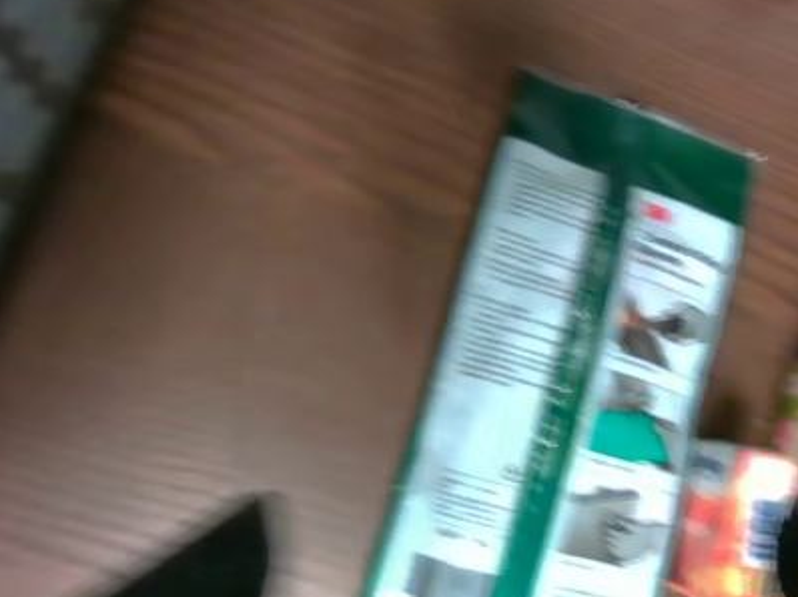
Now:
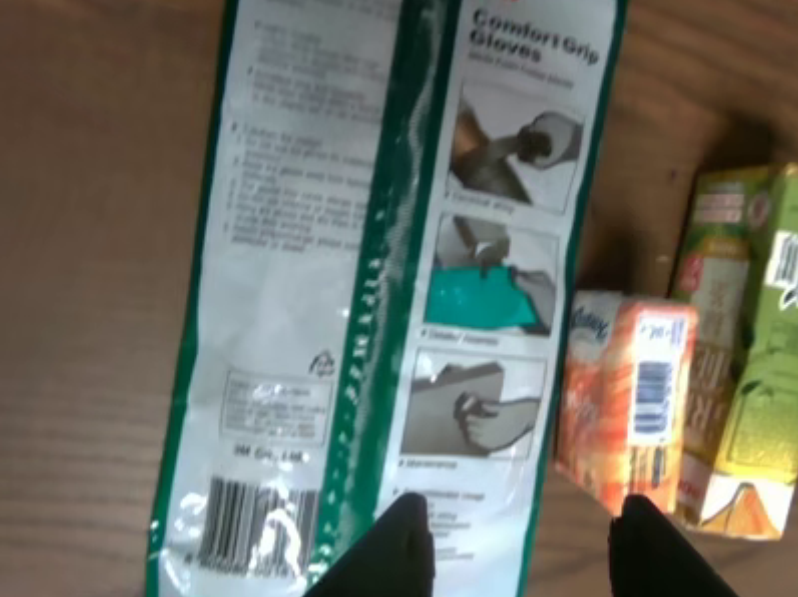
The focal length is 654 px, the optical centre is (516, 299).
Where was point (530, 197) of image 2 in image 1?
[668, 363]
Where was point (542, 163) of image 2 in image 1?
[678, 339]
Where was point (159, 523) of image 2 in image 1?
[369, 586]
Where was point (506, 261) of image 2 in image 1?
[647, 409]
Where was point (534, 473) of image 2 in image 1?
[654, 587]
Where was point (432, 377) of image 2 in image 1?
[586, 494]
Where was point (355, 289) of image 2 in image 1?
[538, 418]
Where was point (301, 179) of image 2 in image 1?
[511, 334]
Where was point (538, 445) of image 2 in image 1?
[658, 564]
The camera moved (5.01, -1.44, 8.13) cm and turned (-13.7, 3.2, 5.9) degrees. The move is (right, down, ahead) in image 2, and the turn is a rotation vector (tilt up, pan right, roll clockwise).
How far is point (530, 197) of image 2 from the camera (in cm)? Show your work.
In image 1: (668, 363)
Lens distortion: small
Corrected for the turn = (668, 363) rotated by (13.7, -3.2, -5.9) degrees = (629, 192)
Disparity in x = 629 - 530 = 99 px
Pixels from centre = 629 - 516 = 113 px
Depth = (focal length * move right - pixels from centre * move ahead) / disparity = (654 * 5.01 - 113 * 8.13) / 99 = (3276.54 - 918.69) / 99 = 2357.85 / 99 = 23.8 cm
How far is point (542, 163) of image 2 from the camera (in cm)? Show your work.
In image 1: (678, 339)
Lens distortion: small
Corrected for the turn = (678, 339) rotated by (13.7, -3.2, -5.9) degrees = (637, 167)
Disparity in x = 637 - 542 = 95 px
Pixels from centre = 637 - 516 = 121 px
Depth = (focal length * move right - pixels from centre * move ahead) / disparity = (654 * 5.01 - 121 * 8.13) / 95 = (3276.54 - 983.73) / 95 = 2292.81 / 95 = 24.1 cm
